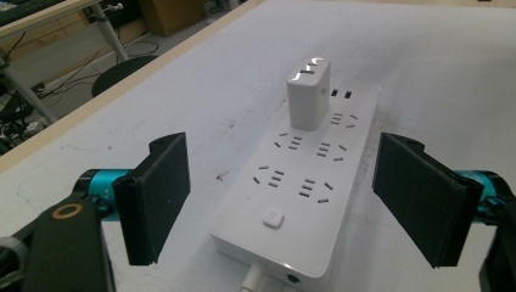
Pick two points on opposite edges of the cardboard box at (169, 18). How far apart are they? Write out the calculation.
True span: about 55.9 cm
Endpoints: (144, 18), (205, 18)
Apparent span = 205 - 144 = 61 px
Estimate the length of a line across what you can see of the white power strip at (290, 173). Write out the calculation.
True span: about 8.5 cm
Endpoints: (249, 161), (351, 191)
Apparent span = sqrt((351 - 249)^2 + (191 - 161)^2) = 106 px
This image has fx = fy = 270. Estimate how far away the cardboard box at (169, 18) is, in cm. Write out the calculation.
Distance = focal length * true span / apparent span = 270 * 55.9 / 61 = 247.4 cm
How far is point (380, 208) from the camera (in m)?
0.210
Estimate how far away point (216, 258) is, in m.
0.201
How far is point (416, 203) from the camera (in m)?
0.082
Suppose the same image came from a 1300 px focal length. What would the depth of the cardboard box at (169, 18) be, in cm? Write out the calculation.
Distance = focal length * true span / apparent span = 1300 * 55.9 / 61 = 1191.3 cm
